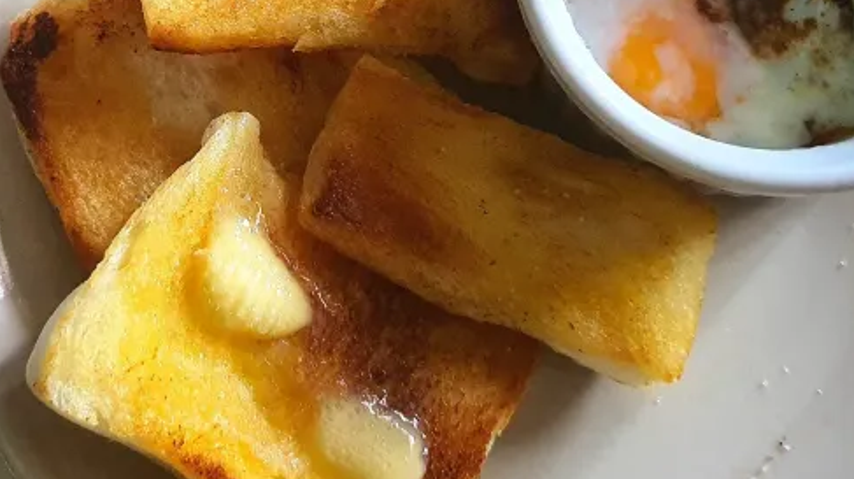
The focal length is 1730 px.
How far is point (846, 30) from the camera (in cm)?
31.3
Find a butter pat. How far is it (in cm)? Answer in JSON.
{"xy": [251, 283], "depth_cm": 31.9}
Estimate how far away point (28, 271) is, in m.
0.339
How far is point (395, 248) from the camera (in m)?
0.321
